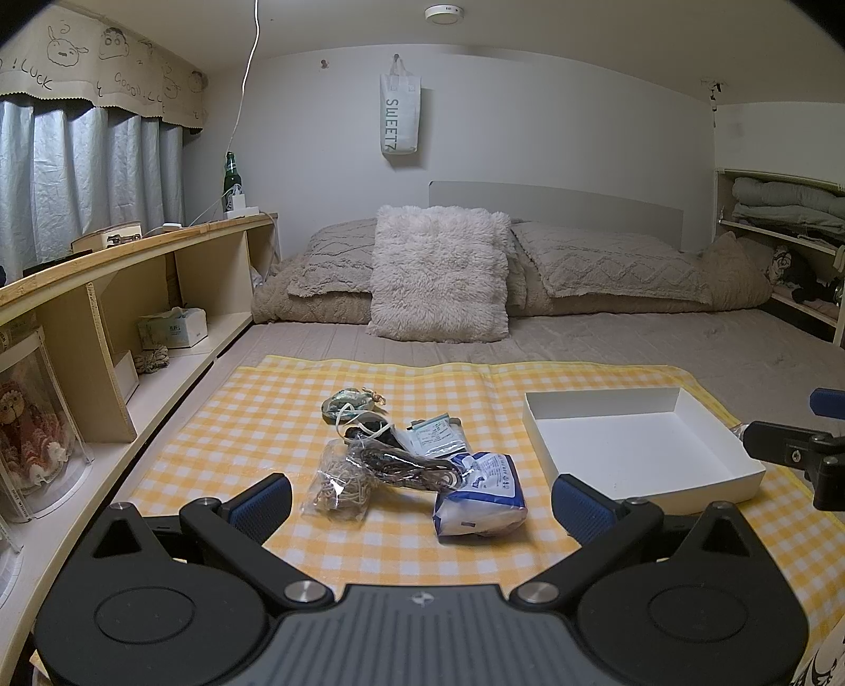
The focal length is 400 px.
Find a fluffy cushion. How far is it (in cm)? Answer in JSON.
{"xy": [438, 275], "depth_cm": 94.7}
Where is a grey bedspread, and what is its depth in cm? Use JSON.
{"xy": [581, 337], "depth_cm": 99.3}
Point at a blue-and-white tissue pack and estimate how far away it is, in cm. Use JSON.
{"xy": [480, 493], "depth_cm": 39.4}
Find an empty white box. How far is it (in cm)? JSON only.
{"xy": [634, 449], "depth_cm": 53.9}
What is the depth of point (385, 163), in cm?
124.3
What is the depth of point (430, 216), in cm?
97.7
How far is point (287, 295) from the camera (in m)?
1.037
